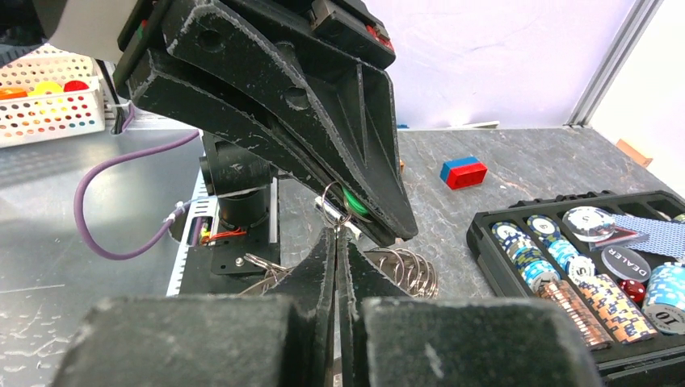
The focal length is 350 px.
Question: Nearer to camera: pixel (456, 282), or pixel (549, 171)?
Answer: Pixel (456, 282).

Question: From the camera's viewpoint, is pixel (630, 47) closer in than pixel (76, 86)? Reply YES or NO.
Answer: NO.

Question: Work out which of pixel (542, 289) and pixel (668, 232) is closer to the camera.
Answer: Pixel (542, 289).

